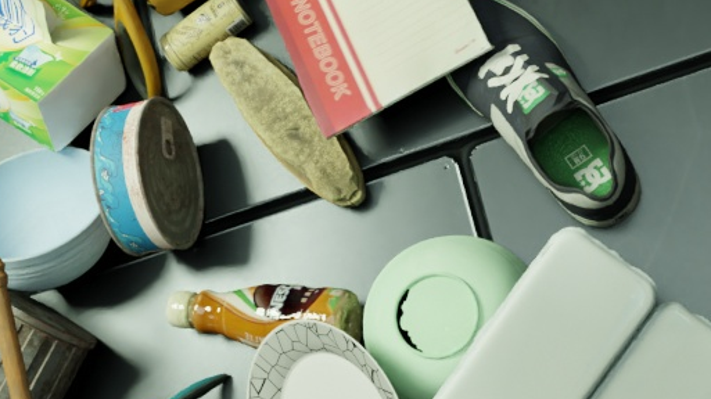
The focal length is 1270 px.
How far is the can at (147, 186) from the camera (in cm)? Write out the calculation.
Endpoints: (148, 98), (147, 254)
Actual span ≈ 13.2 cm
Apparent span = √((148 - 147)² + (254 - 98)²) = 156 px
Distance = focal length × actual span / apparent span = 1270 × 13.2 / 156 = 107.5 cm
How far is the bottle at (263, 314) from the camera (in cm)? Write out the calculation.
Endpoints: (167, 318), (362, 310)
Actual span ≈ 16.4 cm
Apparent span = √((362 - 167)² + (318 - 310)²) = 195 px
Distance = focal length × actual span / apparent span = 1270 × 16.4 / 195 = 106.8 cm
